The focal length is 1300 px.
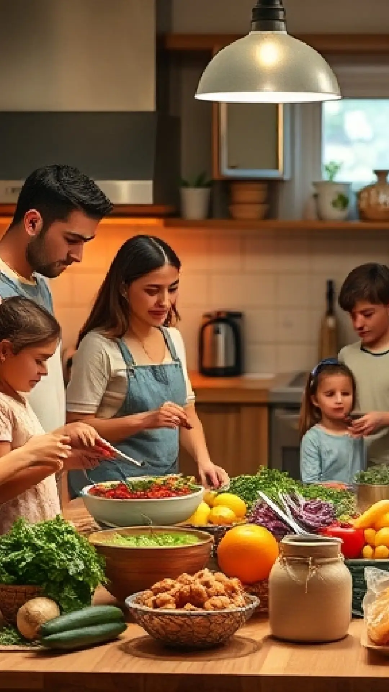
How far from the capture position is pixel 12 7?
5.37 meters

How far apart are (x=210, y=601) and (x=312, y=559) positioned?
0.66 ft

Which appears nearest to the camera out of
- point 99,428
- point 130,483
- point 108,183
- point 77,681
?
point 77,681

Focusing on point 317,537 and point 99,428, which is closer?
point 317,537

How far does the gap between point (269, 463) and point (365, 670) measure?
3.21 metres

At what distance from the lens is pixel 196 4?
5.80 metres

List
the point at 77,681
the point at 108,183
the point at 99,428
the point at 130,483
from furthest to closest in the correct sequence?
1. the point at 108,183
2. the point at 99,428
3. the point at 130,483
4. the point at 77,681

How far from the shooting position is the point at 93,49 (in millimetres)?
5387

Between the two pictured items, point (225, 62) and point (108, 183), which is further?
point (108, 183)

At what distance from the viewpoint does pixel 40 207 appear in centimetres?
336

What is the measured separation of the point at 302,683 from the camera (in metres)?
2.02

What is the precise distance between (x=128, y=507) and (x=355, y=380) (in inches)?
73.0

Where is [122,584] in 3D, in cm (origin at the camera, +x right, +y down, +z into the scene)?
(-13, 43, 237)

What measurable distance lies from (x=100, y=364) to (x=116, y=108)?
2.06 metres

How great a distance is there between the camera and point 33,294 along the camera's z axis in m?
3.42

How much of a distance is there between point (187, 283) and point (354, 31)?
1.35 metres

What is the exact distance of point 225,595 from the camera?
2158mm

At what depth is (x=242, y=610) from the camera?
2.12 meters

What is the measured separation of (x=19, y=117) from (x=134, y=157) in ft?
1.68

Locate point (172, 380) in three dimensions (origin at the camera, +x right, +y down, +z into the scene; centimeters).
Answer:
(-6, 10, 380)

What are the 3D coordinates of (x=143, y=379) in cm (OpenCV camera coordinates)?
(-14, 9, 366)

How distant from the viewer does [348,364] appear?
14.4ft
